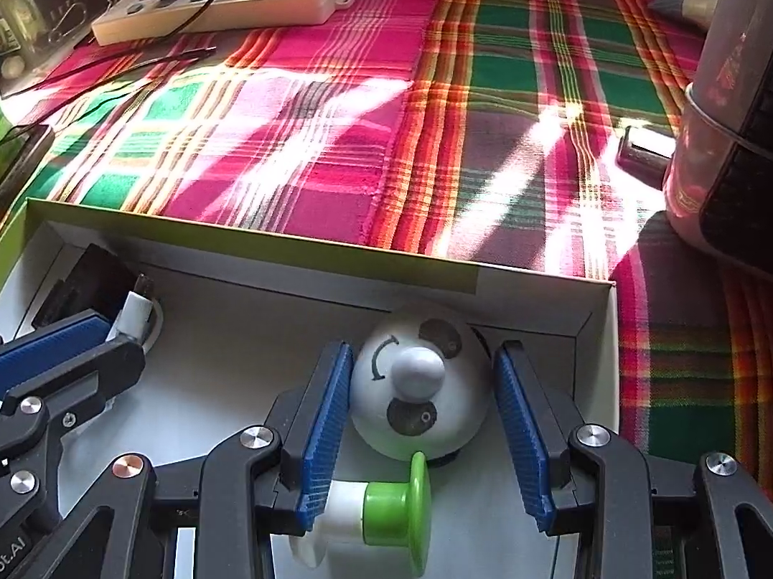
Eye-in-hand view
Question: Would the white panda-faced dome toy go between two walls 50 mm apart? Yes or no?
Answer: yes

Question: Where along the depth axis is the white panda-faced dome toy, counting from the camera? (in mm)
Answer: Approximately 106 mm.

